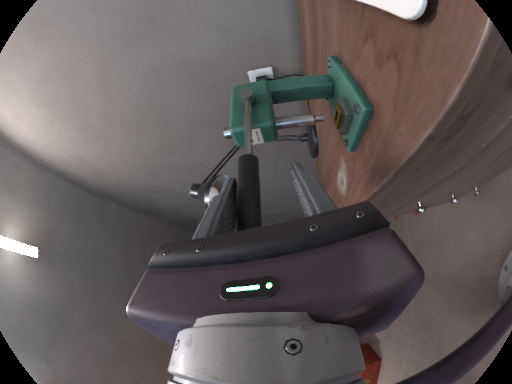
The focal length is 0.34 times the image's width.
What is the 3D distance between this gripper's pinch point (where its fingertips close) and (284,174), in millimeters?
1111

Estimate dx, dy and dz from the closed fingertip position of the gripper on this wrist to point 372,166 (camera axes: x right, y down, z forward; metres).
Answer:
(0.149, -0.022, 0.015)

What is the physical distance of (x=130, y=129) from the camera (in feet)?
2.236

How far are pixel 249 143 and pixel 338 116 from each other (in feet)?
0.452

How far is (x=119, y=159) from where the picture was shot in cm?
89.8

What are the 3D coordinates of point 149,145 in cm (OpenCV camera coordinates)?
(-59.1, -25.8, 82.7)

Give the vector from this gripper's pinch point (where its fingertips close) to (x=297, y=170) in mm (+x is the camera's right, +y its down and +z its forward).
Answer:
(28, -7, -34)

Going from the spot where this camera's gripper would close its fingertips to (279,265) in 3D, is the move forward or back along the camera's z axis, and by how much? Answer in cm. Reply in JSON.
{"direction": "back", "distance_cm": 13.1}

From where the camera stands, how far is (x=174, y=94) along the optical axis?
1.824 feet

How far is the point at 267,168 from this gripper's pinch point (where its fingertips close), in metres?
1.003

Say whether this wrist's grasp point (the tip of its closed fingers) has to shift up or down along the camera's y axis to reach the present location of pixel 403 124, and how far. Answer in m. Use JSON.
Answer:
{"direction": "up", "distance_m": 0.051}

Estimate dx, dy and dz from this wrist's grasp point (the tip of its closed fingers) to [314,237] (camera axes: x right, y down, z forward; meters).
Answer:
(0.013, 0.029, -0.124)

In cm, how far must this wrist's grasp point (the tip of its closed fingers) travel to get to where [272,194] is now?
148.1

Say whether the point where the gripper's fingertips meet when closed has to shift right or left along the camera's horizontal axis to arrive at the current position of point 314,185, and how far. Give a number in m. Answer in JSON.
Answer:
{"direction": "right", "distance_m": 0.032}

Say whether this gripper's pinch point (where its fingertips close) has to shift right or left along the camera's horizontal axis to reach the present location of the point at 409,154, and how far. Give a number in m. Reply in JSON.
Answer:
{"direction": "right", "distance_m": 0.133}

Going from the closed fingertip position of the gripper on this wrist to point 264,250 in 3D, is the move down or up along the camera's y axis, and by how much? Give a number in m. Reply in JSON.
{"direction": "down", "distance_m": 0.034}

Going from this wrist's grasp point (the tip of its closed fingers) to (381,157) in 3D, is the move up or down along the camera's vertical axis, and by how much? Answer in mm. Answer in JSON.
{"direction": "up", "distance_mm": 29}

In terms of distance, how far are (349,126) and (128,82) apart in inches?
28.64

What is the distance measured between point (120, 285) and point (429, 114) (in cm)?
243.9

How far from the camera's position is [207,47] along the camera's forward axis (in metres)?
0.399
